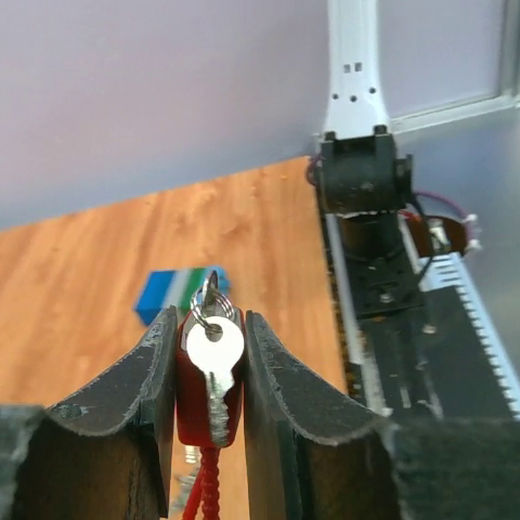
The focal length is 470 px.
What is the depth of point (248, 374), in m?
0.120
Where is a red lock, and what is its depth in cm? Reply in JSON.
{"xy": [194, 433], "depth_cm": 12.7}
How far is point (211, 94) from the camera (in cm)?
74.7
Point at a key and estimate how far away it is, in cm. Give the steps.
Position in the image: (217, 354)
Edges: (215, 316), (215, 444)
Apparent span = 444 - 316 = 128 px
Actual span ≈ 3.4 cm
Distance from the camera = focal length · actual span / apparent span = 470 · 3.4 / 128 = 12.5 cm
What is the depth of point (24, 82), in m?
0.754
